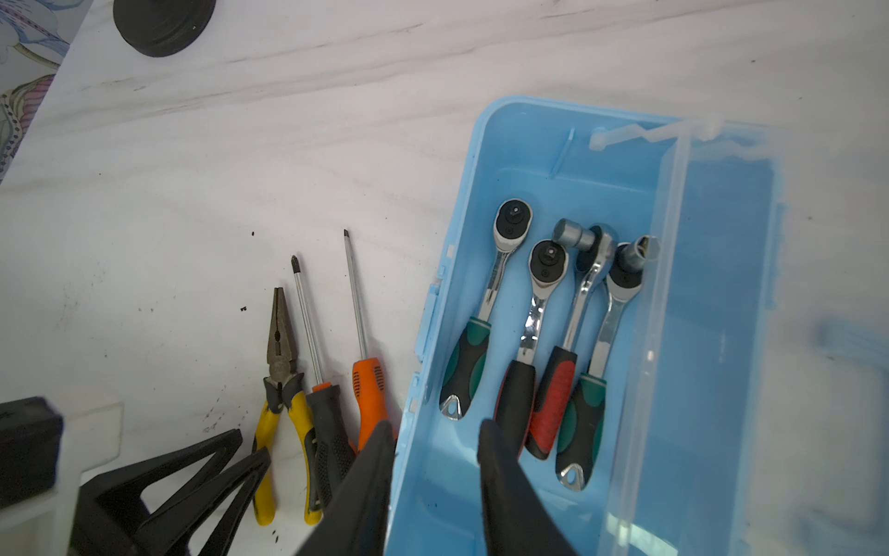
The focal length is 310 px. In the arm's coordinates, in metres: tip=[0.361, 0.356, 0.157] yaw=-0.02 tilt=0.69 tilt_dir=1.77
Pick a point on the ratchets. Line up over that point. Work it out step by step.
Ratchets: at (545, 262)
Going straight down, the gripper lands at: (460, 380)
Error right in the picture ≈ 0.061 m
Error up in the picture ≈ 0.074 m
Picture right, in the arm's axes = (cos(yaw), sin(yaw)) = (cos(-0.02), sin(-0.02)) = (1.000, -0.020)
Picture up, in the arm's axes = (-sin(yaw), cos(yaw)) = (0.020, 1.000)
Move = error right × picture right + error up × picture up = 0.061 × (1.000, -0.020) + 0.074 × (0.020, 1.000) = (0.062, 0.073) m
Target = tip + move = (0.361, 0.356) + (0.062, 0.073) = (0.423, 0.429) m
Length of the move = √(0.062² + 0.073²) = 0.096 m
Lined up already (within 0.02 m)? 0.096 ≥ 0.02, so no
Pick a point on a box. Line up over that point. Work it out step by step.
Box: at (601, 183)
Going straight down, the gripper lands at: (460, 380)
Error right in the picture ≈ 0.107 m
Error up in the picture ≈ 0.132 m
Picture right, in the arm's axes = (cos(yaw), sin(yaw)) = (cos(-0.02), sin(-0.02)) = (1.000, -0.020)
Picture up, in the arm's axes = (-sin(yaw), cos(yaw)) = (0.020, 1.000)
Move = error right × picture right + error up × picture up = 0.107 × (1.000, -0.020) + 0.132 × (0.020, 1.000) = (0.110, 0.130) m
Target = tip + move = (0.361, 0.356) + (0.110, 0.130) = (0.471, 0.486) m
Length of the move = √(0.110² + 0.130²) = 0.170 m
Lined up already (within 0.02 m)? 0.170 ≥ 0.02, so no
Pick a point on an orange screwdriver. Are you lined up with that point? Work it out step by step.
Orange screwdriver: at (368, 385)
Going straight down, the gripper lands at: (460, 380)
Error right in the picture ≈ -0.066 m
Error up in the picture ≈ -0.004 m
Picture right, in the arm's axes = (cos(yaw), sin(yaw)) = (cos(-0.02), sin(-0.02)) = (1.000, -0.020)
Picture up, in the arm's axes = (-sin(yaw), cos(yaw)) = (0.020, 1.000)
Move = error right × picture right + error up × picture up = -0.066 × (1.000, -0.020) + (-0.004) × (0.020, 1.000) = (-0.066, -0.003) m
Target = tip + move = (0.361, 0.356) + (-0.066, -0.003) = (0.295, 0.353) m
Length of the move = √((-0.066)² + (-0.003)²) = 0.066 m
Lined up (within 0.02 m)? 0.066 ≥ 0.02, so no
